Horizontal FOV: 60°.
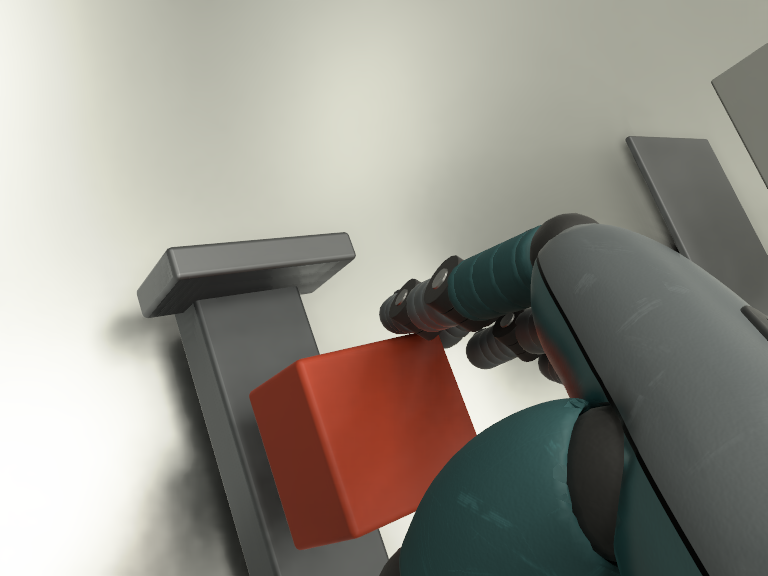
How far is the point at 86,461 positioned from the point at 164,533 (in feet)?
0.12

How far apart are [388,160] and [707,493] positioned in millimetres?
322

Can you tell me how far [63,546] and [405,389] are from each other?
4.91 inches

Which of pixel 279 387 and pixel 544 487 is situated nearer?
pixel 544 487

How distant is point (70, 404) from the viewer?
23.7cm

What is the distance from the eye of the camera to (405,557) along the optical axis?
0.377ft

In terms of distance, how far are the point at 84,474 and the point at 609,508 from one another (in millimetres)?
197

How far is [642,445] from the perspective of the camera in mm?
87

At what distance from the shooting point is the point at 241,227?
1.007ft

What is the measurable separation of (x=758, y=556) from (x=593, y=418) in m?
0.03

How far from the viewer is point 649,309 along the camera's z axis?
102 mm

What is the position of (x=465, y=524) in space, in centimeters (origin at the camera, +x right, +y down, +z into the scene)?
(1.2, 3.6, 10.1)

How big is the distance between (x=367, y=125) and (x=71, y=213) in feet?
0.58

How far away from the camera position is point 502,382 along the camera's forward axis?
363 mm

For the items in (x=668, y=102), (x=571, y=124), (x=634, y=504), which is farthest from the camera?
(x=668, y=102)

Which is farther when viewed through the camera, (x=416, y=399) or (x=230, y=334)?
(x=230, y=334)

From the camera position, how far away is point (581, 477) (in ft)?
0.30

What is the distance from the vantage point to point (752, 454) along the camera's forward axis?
77 millimetres

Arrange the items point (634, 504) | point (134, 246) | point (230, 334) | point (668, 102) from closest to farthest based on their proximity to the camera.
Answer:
point (634, 504) < point (230, 334) < point (134, 246) < point (668, 102)

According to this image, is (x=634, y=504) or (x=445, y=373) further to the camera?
(x=445, y=373)

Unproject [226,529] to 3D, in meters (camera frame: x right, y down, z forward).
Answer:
(-0.059, 0.090, 0.250)

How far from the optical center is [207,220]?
0.30 m

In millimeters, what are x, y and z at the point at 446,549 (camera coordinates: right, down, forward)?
(10, 41, 104)
